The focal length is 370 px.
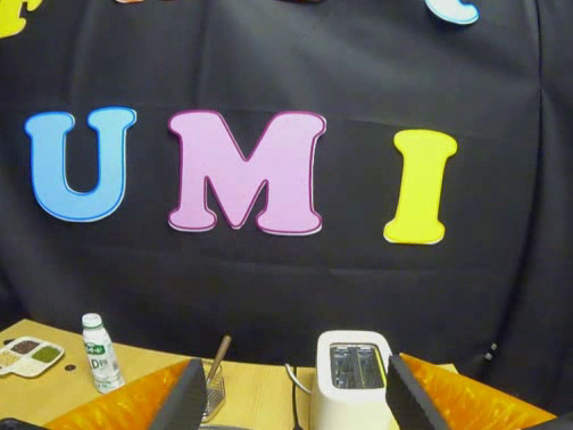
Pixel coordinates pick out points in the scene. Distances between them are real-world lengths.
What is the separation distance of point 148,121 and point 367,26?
24.83 inches

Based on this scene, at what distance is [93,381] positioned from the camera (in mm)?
650

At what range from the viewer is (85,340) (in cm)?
58.8

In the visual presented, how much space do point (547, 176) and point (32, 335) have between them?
1528 millimetres

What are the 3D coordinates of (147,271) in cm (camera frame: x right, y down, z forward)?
(-36.9, 17.1, 91.1)

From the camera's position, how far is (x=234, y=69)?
2.740 feet

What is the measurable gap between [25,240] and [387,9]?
1.240m

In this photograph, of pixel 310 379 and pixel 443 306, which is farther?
pixel 443 306

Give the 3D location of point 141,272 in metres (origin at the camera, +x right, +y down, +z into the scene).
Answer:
(-0.386, 0.176, 0.911)

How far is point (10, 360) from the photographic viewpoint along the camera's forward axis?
619 millimetres

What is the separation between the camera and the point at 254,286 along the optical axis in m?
0.914

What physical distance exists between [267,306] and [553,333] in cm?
80.3

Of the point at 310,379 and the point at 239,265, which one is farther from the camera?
the point at 239,265

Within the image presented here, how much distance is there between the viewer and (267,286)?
913 mm

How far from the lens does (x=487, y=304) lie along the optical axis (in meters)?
0.930

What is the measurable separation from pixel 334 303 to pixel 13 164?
3.250 ft

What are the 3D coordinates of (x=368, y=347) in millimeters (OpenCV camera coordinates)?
(142, 263, 588)

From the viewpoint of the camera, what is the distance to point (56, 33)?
76.9 centimetres

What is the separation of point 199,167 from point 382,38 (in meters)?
0.603

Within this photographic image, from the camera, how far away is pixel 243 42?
82.4 centimetres

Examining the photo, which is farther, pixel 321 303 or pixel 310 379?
pixel 321 303
